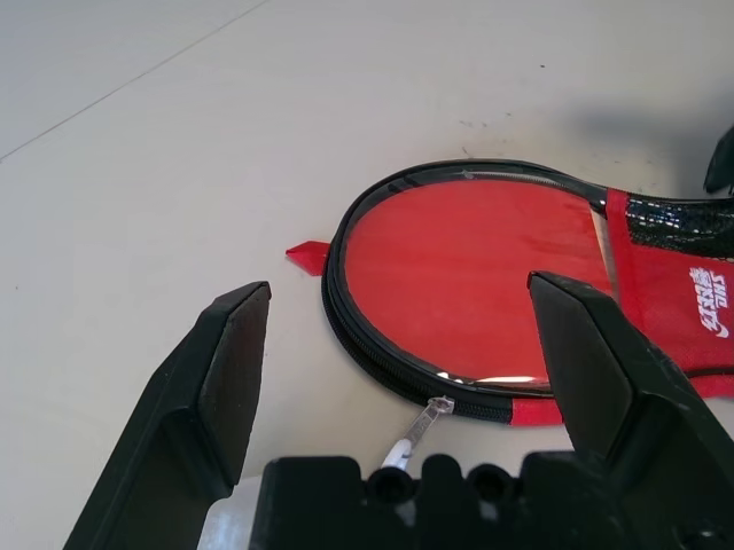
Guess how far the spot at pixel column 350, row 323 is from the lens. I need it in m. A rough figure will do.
0.25m
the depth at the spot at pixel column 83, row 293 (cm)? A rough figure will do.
30cm
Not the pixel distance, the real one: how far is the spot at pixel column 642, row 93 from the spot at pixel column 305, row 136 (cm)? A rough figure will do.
32cm
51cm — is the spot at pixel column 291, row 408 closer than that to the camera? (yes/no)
Yes
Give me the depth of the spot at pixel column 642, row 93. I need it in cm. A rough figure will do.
42cm
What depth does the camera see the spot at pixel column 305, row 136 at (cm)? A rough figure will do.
40cm
